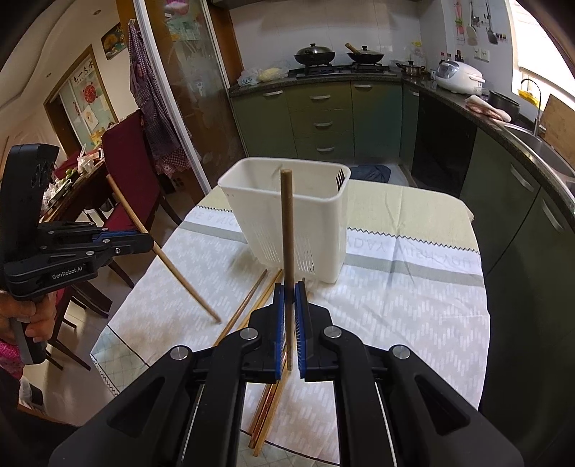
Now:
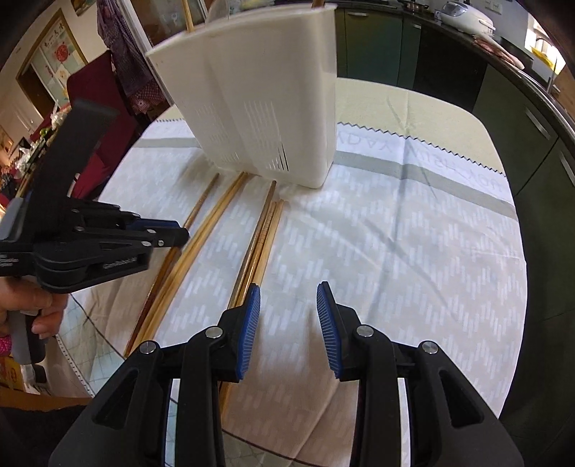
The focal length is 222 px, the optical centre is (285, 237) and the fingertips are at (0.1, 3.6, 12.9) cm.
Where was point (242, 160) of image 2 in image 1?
[281, 261]
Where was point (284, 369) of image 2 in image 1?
[311, 397]
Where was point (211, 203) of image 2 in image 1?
[259, 291]
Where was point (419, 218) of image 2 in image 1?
[400, 300]
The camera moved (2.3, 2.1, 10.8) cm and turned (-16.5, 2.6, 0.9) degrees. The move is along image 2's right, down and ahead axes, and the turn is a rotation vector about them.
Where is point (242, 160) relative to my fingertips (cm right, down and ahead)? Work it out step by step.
Match in image 1: (281, 261)
Lens distortion: too large to triangulate
Depth ≈ 20.6 cm
Right of the camera ≈ -4.2 cm
Down from the camera ≈ -7.5 cm
Offset = (right, down, depth) − fingertips = (-4.2, -7.5, 20.6) − (0.1, 3.6, 12.9) = (-4.3, -11.1, 7.7) cm
Between the fingers? no
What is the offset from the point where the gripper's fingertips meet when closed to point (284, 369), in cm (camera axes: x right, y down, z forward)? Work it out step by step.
Match in image 1: (311, 397)
Lens distortion: too large to triangulate
Depth ≈ 14.3 cm
Right of the camera ≈ -0.1 cm
Down from the camera ≈ 9.8 cm
Offset = (right, down, depth) − fingertips = (-0.1, 9.8, 14.3) − (0.1, 3.6, 12.9) = (-0.2, 6.2, 1.4) cm
Between the fingers? no
